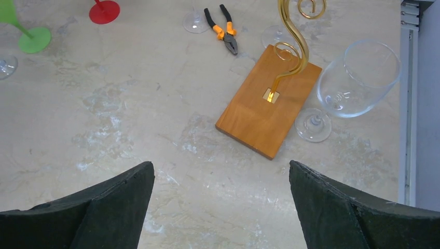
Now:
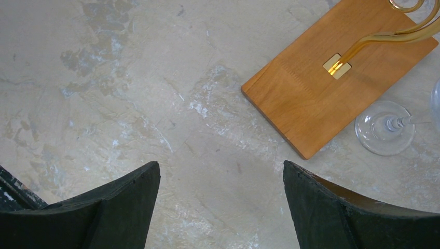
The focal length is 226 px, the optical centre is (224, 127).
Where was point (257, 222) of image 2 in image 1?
[255, 214]
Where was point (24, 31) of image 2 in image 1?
[36, 129]
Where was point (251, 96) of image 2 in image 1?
[223, 128]
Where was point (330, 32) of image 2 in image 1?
[260, 77]
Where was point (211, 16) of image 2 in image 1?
[180, 85]
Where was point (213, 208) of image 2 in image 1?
[221, 216]
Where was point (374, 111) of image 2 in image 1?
[303, 116]
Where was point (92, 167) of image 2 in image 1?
hidden
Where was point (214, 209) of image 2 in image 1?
[222, 216]
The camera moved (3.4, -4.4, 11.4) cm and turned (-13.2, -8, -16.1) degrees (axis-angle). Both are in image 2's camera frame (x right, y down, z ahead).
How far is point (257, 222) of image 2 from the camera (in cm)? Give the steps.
Same point in image 1: (255, 214)
Lens distortion: small
Without the rotation = (255, 214) rotated by (13.2, 8, 16.1) degrees = (267, 169)
Shift in y = 169 - 222 = -53 px
Pixels from centre = 169 - 127 = 42 px
Depth = (focal length * move down - pixels from centre * move ahead) / shift = (226 * (-4.4) - 42 * 11.4) / (-53) = (-994.4 - 478.8) / (-53) = -1473.2 / (-53) = 27.8 cm
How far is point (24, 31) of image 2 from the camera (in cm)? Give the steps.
Same point in image 1: (36, 129)
Lens distortion: small
Without the rotation = (36, 129) rotated by (13.2, 8, 16.1) degrees = (90, 33)
Shift in x = 90 - 24 = 66 px
Pixels from centre = 90 - 224 = -134 px
Depth = (focal length * move right - pixels from centre * move ahead) / shift = (226 * 3.4 - (-134) * 11.4) / 66 = (768.4 - (-1527.6)) / 66 = 2296 / 66 = 34.8 cm
